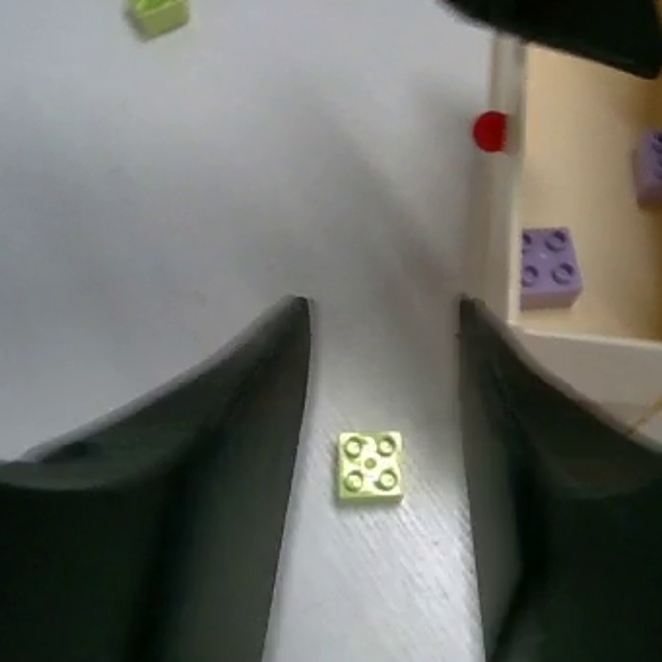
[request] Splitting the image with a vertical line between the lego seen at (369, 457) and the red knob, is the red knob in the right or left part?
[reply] right
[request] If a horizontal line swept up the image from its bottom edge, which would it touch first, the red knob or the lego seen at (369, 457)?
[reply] the lego
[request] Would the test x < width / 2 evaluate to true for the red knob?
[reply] no
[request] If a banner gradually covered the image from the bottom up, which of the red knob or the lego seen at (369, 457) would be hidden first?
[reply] the lego
